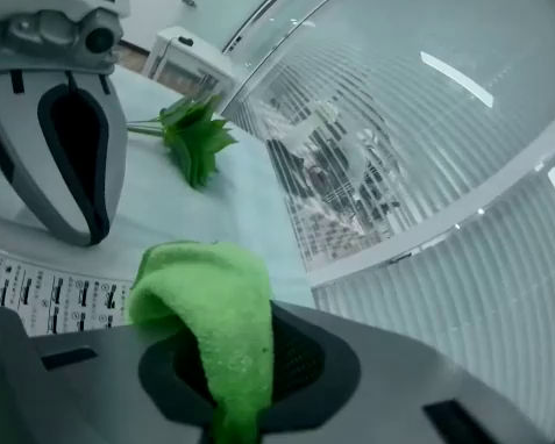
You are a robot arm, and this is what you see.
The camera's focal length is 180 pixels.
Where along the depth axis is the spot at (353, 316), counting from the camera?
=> Roughly 32.0 centimetres.
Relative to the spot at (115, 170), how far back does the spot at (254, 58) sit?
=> Looks like 77.2 centimetres.
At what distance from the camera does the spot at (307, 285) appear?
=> It's roughly 36.2 centimetres from the lens.
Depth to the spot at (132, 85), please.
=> I'd say 23.9 centimetres.
